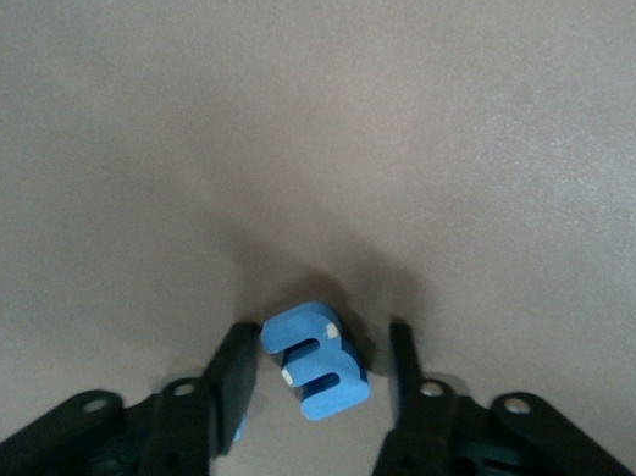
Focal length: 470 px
> the blue chunky letter @ (315,361) how wide
0.9 inches
> Report the longest visible dimension of the blue chunky letter @ (315,361).
1.4 inches
